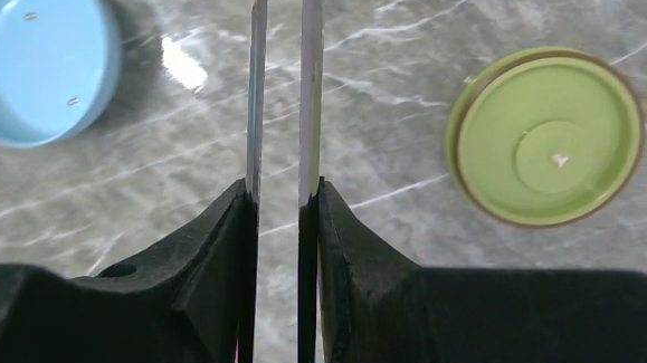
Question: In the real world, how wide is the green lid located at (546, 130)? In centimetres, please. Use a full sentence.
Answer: The true width of the green lid located at (546, 130) is 10.9 cm.

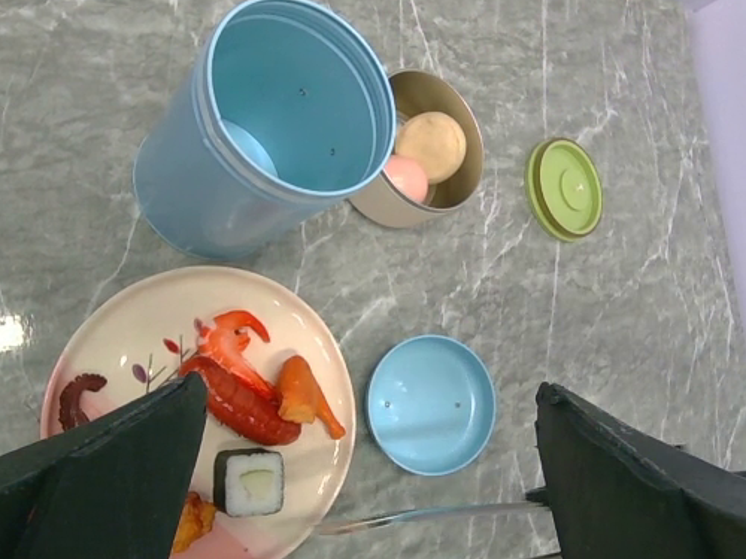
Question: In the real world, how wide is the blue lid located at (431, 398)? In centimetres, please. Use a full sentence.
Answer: The true width of the blue lid located at (431, 398) is 10.8 cm.

